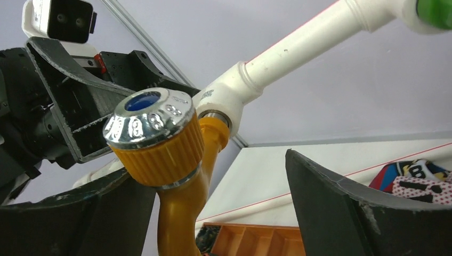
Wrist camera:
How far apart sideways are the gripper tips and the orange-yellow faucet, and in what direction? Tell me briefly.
Approximately 19 mm left.

